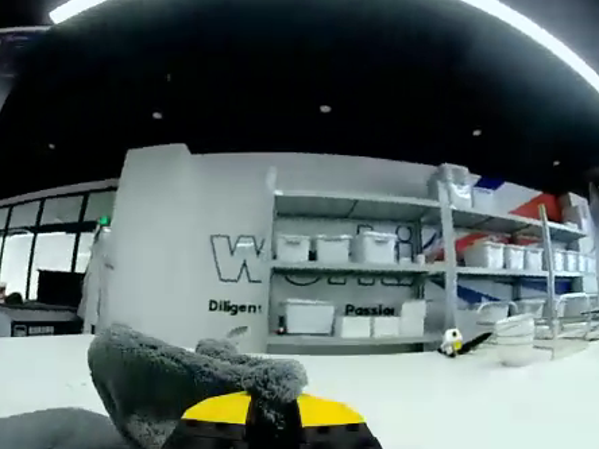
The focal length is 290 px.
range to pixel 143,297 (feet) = 7.9
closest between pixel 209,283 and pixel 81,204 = pixel 209,283
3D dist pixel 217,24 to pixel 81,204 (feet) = 10.7
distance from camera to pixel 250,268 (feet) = 8.8
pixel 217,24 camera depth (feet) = 5.2
